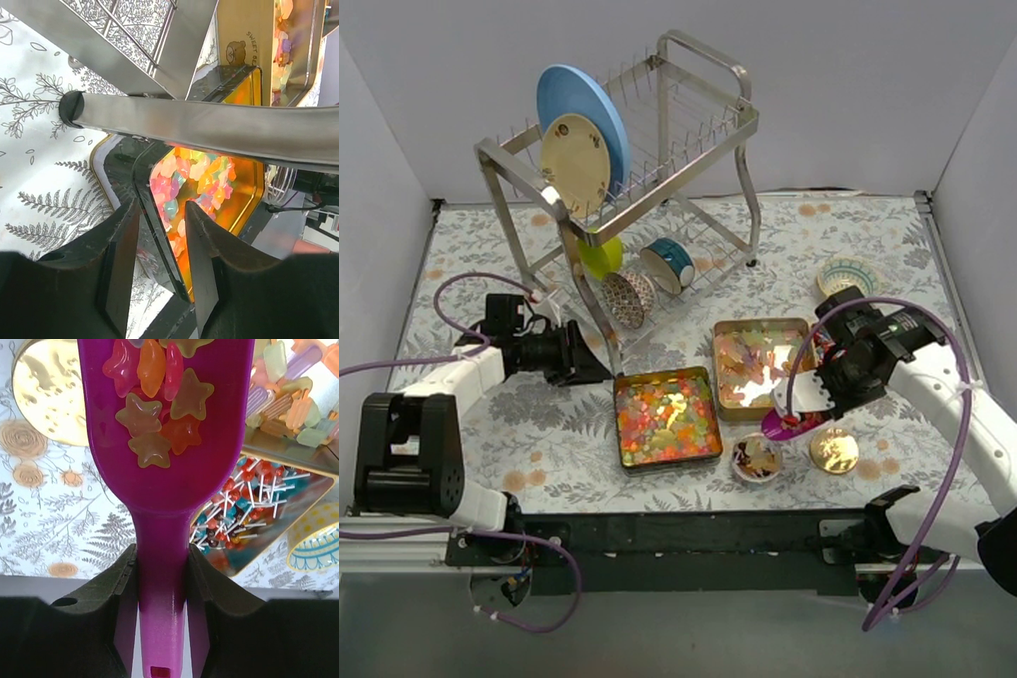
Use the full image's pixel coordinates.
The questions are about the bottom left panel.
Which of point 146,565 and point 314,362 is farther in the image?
point 314,362

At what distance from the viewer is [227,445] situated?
9.6 centimetres

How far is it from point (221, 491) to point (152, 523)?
0.208 meters

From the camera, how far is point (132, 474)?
10.1 centimetres

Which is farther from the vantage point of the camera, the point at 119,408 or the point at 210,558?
the point at 210,558

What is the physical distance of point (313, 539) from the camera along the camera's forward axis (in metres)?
0.401

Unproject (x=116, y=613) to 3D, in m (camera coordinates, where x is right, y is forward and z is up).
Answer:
(-0.013, 0.067, -0.026)

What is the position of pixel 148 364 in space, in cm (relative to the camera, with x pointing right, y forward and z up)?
(-0.7, 9.0, 4.7)

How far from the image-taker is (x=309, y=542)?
401 mm

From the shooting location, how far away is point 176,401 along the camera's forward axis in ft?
0.306

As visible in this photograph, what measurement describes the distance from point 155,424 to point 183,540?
0.153 ft

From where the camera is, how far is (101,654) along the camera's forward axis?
59mm

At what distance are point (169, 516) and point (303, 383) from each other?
0.190 metres

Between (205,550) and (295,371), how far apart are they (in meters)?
0.235

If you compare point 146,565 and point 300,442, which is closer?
point 146,565

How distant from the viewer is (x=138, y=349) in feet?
0.292

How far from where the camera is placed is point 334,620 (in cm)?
3.3
